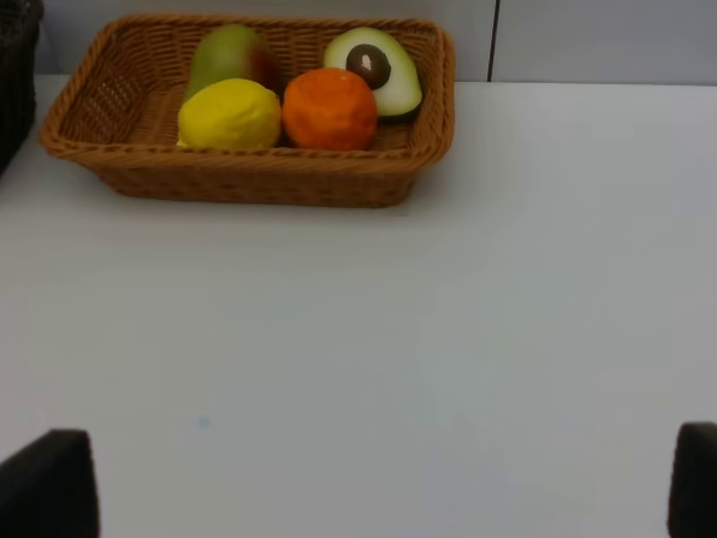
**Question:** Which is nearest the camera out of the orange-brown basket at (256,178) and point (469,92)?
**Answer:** The orange-brown basket at (256,178), by the look of it.

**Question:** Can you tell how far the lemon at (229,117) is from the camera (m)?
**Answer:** The camera is 0.529m from the lemon at (229,117).

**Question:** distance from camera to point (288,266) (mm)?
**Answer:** Roughly 523mm.

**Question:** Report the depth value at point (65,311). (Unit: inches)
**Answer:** 19.8in from the camera.

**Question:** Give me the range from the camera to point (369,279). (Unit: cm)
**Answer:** That's 51.2cm.

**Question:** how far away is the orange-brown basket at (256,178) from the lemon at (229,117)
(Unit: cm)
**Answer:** 4.8cm

